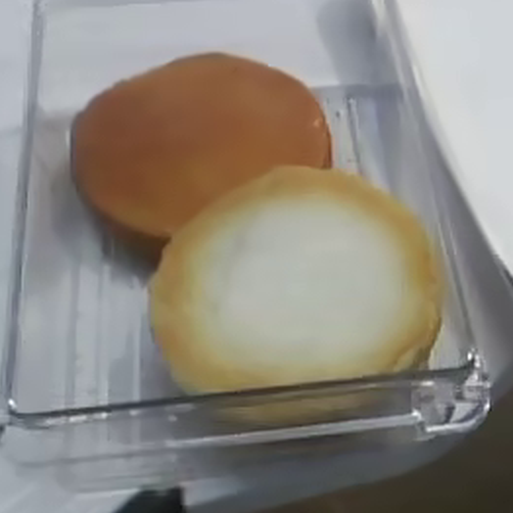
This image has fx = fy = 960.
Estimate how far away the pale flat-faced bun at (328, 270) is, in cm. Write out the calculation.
True size ≈ 9.2 cm
Opposite edges: (149, 290), (435, 259)
Size in pixels = √((435 − 149)² + (290 − 259)²) = 288 px
Distance from the camera = focal length × true size / size in pixels = 960 × 9.2 / 288 = 30.7 cm
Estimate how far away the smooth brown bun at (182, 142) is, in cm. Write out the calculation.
True size ≈ 9.4 cm
Opposite edges: (81, 189), (306, 87)
Size in pixels = √((306 − 81)² + (189 − 87)²) = 247 px
Distance from the camera = focal length × true size / size in pixels = 960 × 9.4 / 247 = 36.5 cm
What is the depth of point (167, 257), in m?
0.314
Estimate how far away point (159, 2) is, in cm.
43.5
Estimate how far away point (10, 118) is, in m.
0.394
